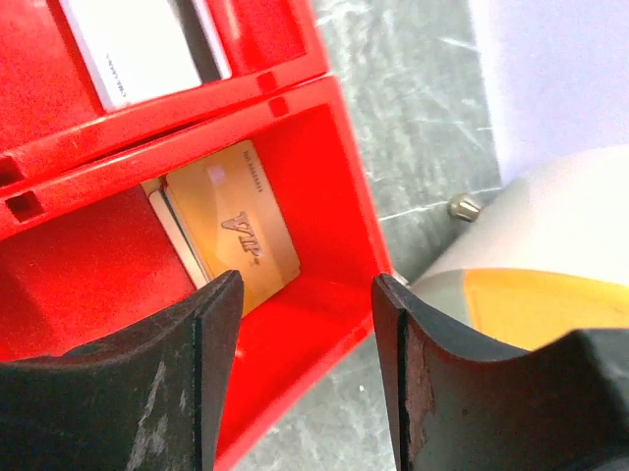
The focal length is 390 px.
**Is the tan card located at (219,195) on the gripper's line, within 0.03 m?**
no

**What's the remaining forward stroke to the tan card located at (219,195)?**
The approach-axis offset between the TCP and the tan card located at (219,195) is 68 mm.

